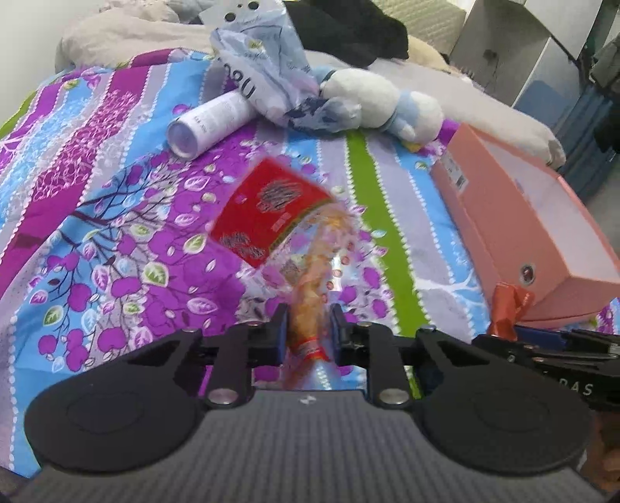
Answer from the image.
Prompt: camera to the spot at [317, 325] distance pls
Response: ~13.2 cm

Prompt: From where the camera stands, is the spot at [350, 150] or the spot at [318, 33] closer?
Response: the spot at [350, 150]

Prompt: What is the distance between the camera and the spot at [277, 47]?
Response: ~40.2 cm

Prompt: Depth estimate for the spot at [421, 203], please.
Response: ~40.2 cm

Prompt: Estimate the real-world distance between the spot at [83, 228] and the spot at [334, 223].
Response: ~22.8 cm

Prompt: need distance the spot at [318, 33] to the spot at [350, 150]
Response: ~45.6 cm

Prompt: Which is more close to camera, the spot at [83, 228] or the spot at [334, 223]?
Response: the spot at [334, 223]

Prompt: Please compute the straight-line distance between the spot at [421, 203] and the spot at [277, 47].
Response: ~34.7 cm

